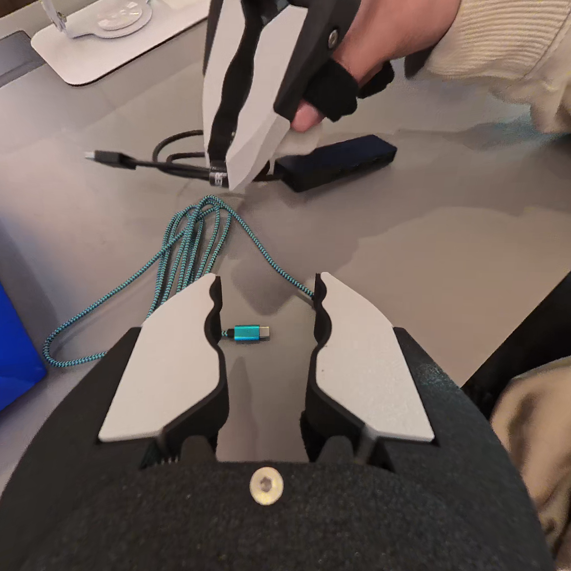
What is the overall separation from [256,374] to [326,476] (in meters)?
0.137

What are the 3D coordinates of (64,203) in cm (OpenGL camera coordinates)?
(-21.1, 7.7, -25.2)

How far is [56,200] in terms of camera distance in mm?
254

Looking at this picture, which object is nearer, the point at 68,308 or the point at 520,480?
the point at 520,480

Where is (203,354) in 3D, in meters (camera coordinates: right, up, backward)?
(-0.025, -0.021, -0.079)

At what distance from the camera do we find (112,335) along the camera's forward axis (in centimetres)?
19.6

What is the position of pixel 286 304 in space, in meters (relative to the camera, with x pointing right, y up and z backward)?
(-0.001, -0.015, -0.200)

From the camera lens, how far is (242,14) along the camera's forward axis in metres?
0.150

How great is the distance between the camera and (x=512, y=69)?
17.8 cm

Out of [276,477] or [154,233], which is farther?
[154,233]

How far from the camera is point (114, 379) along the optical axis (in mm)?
69

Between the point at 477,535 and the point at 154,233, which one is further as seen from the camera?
the point at 154,233

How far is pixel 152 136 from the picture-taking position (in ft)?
0.927

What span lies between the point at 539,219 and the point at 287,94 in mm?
211

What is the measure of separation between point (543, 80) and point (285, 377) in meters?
0.247

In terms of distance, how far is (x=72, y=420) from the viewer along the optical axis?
2.33 inches

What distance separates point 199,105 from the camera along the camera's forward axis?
0.299 m

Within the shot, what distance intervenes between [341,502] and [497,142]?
314mm

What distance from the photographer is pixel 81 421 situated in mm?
59

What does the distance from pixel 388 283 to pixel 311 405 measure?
15.1 centimetres

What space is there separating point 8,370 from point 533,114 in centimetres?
38.7
